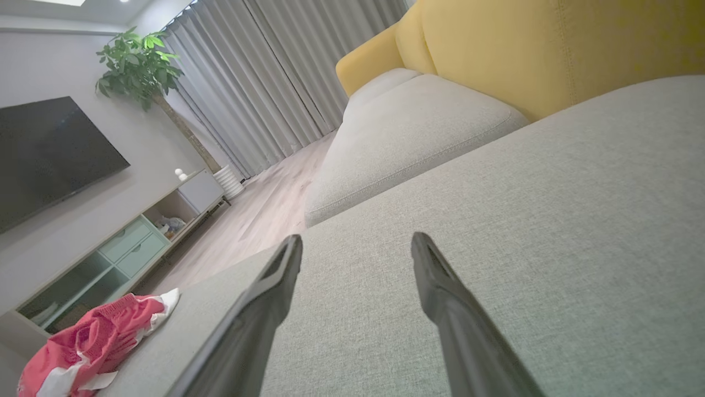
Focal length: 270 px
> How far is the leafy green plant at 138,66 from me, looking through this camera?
roughly 2.60m
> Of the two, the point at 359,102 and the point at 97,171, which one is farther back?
the point at 97,171
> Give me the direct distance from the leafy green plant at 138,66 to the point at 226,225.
roughly 1.84m
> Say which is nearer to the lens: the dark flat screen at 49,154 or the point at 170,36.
the dark flat screen at 49,154
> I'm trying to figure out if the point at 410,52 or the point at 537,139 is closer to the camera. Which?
the point at 537,139
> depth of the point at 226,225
roughly 2.47m
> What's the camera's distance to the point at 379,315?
roughly 0.23m
